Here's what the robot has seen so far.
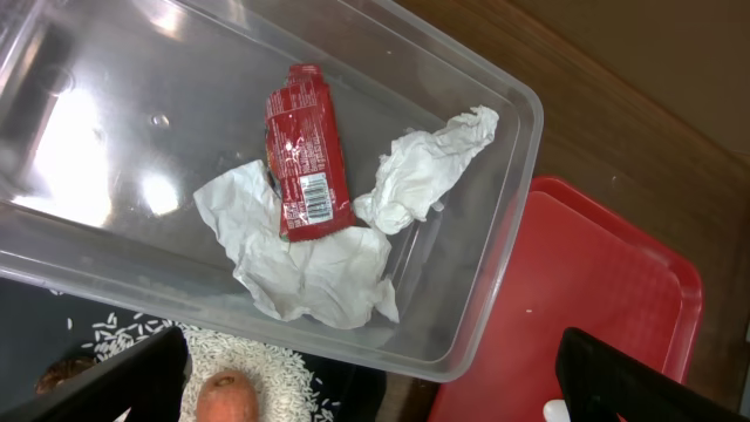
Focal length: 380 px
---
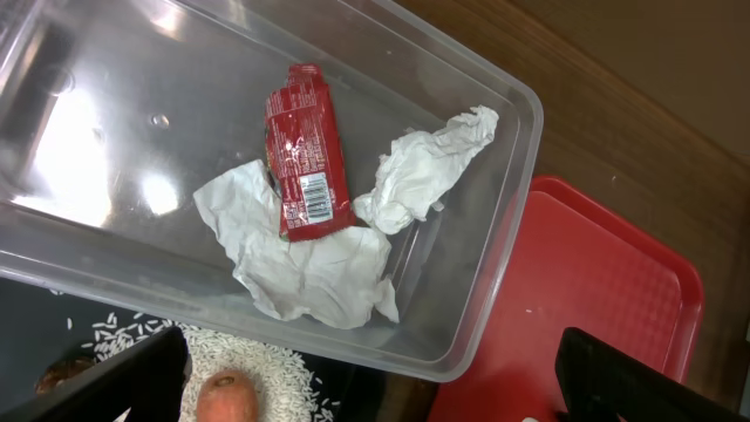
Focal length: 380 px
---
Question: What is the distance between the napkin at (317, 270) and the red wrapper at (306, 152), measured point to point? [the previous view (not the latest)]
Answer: 3.2 inches

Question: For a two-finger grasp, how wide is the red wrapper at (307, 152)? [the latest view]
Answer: 1.9 inches

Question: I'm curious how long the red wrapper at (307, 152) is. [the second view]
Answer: 4.6 inches

